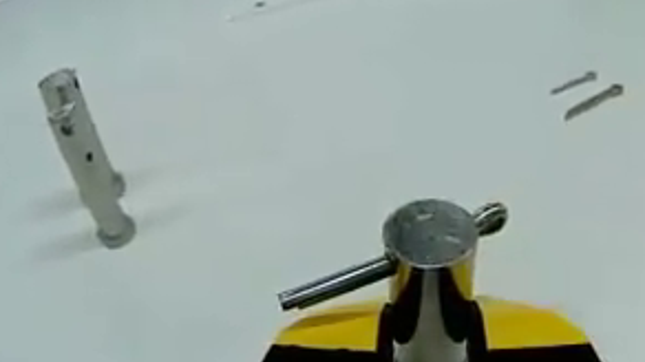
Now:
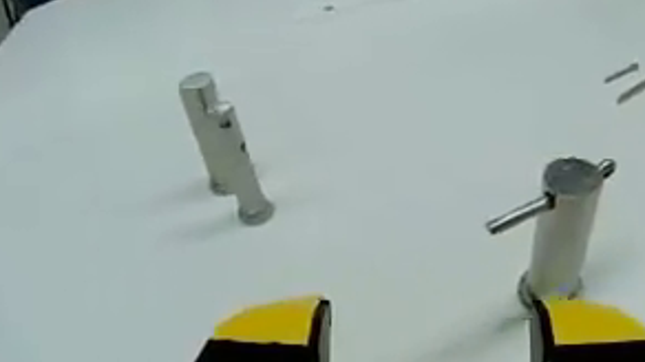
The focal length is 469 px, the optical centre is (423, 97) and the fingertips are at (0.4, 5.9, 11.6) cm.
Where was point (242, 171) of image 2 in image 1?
[95, 186]
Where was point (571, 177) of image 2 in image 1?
[425, 234]
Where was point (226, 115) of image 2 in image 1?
[68, 120]
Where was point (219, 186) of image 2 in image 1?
[85, 199]
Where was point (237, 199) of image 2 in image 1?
[94, 218]
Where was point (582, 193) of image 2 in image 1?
[439, 258]
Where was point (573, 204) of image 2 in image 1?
[423, 274]
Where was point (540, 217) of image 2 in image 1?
[383, 280]
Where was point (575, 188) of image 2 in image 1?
[429, 252]
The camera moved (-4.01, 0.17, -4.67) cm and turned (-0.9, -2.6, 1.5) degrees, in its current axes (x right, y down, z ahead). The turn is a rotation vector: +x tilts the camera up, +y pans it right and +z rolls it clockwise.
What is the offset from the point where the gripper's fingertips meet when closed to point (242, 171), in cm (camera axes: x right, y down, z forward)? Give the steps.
Same point in image 1: (95, 186)
Lens distortion: too large to triangulate
Depth: about 20.5 cm
Right of the camera: about -8.4 cm
Down from the camera: about 3.5 cm
Offset = (right, down, depth) - fingertips = (-8.4, 3.5, 20.5) - (0.4, 5.9, 11.6) = (-8.8, -2.4, 8.9) cm
Between the fingers? no
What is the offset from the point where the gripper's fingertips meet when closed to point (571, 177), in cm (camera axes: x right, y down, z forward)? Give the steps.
Same point in image 1: (425, 234)
Lens distortion: small
Without the rotation = (425, 234) rotated by (0.9, 2.6, -1.5) degrees = (450, 226)
Shift in x = 450 - 571 = -121 px
Pixels from centre = 450 - 423 = 27 px
Depth = (focal length * move right - pixels from centre * move ahead) / shift = (469 * (-4.01) - 27 * (-4.67)) / (-121) = (-1880.69 - (-126.09)) / (-121) = -1754.6 / (-121) = 14.5 cm
Right of the camera: about 4.8 cm
Down from the camera: about 2.6 cm
Offset = (right, down, depth) - fingertips = (4.8, 2.6, 14.5) - (0.4, 5.9, 11.6) = (4.4, -3.3, 2.9) cm
Between the fingers? no
